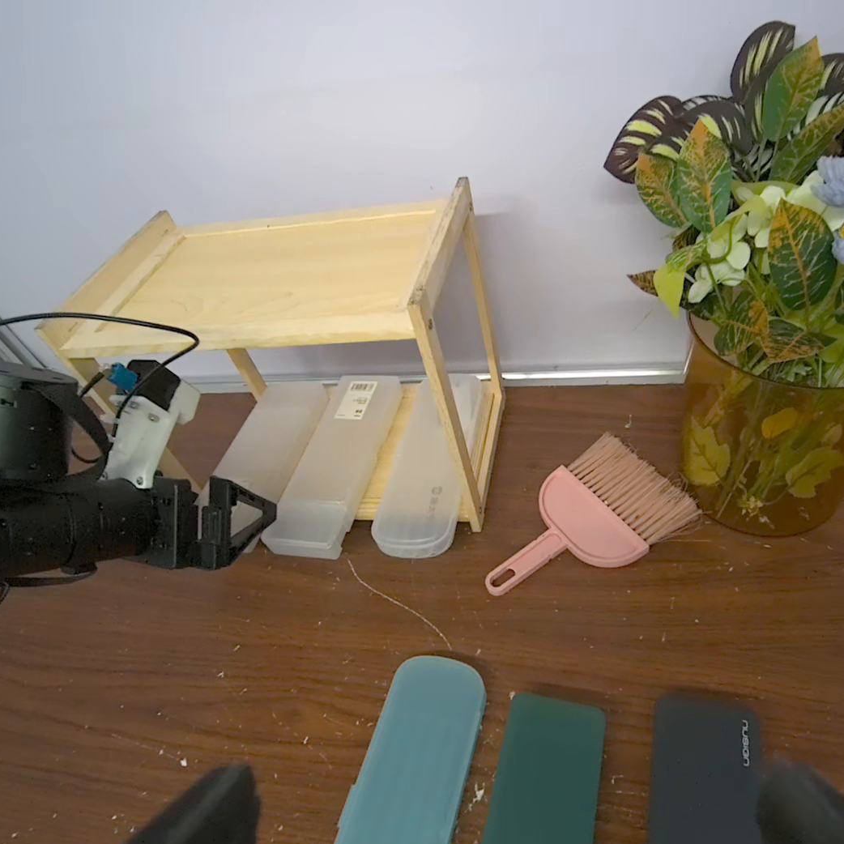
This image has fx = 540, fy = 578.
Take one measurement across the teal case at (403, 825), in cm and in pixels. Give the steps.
Physical size: about 7.9 cm
Opposite edges: (344, 806), (450, 841)
Size in pixels = sqrt((450 - 344)^2 + (841 - 806)^2) = 112 px
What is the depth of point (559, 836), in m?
0.348
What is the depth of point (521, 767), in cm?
37.6
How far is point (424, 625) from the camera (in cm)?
48.2
